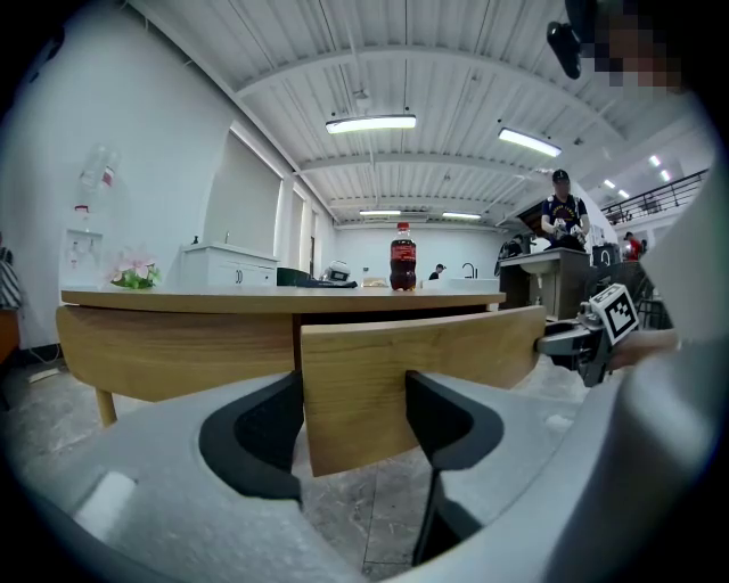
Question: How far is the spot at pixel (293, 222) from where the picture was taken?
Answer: approximately 352.5 cm

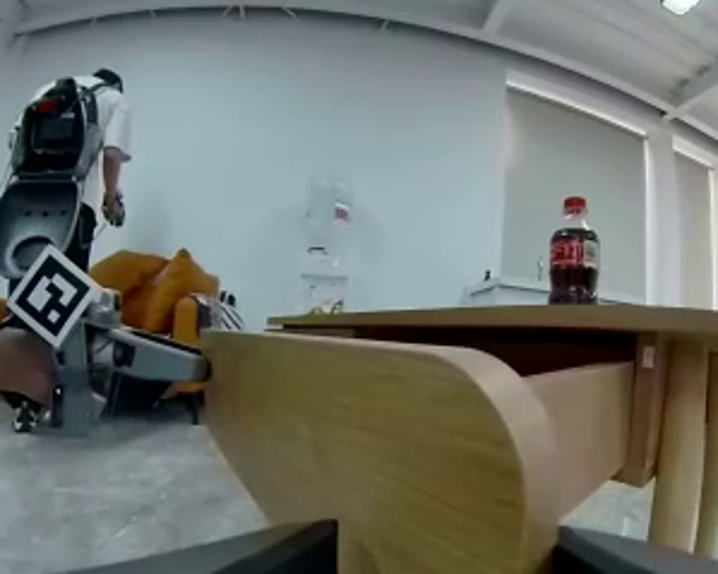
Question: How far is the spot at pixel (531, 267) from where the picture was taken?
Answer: approximately 242.9 cm

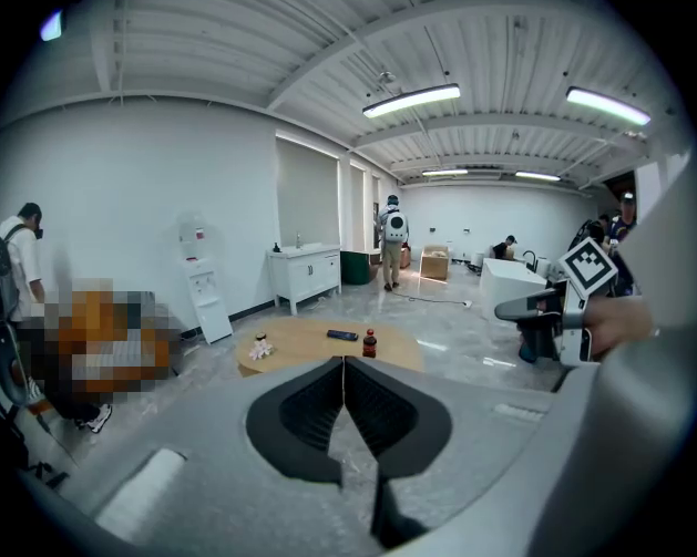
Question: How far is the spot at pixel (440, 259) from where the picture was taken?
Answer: approximately 328.4 cm

